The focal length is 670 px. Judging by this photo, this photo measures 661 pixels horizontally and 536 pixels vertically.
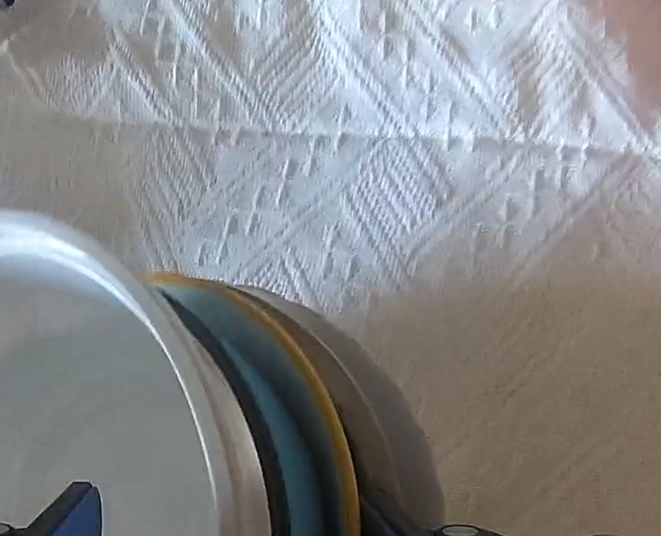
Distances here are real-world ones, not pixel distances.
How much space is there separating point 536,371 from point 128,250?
180mm

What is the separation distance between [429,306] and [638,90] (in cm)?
12.6

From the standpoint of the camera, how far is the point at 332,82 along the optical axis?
0.287 metres

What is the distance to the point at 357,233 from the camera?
10.51 inches

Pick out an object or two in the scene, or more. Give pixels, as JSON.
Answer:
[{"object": "blue plate", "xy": [300, 453]}, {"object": "metal bowl", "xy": [381, 398]}, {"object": "white bowl", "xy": [32, 416]}]

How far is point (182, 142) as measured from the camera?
0.299 meters

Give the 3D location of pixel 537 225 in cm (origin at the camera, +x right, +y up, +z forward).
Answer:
(7.8, 1.7, 24.7)

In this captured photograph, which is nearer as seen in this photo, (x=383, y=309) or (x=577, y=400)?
(x=577, y=400)

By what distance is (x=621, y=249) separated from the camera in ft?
0.771

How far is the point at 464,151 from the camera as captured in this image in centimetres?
26.5

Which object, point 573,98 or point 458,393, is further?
point 573,98

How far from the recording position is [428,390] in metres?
0.235

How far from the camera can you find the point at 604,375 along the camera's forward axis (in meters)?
0.219

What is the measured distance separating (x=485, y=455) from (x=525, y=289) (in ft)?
0.200

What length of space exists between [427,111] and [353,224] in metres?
0.056

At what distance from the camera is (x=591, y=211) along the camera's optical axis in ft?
0.799

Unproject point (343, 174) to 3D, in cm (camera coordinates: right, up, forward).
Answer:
(0.6, 3.8, 27.8)

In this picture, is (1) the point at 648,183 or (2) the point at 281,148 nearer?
(1) the point at 648,183
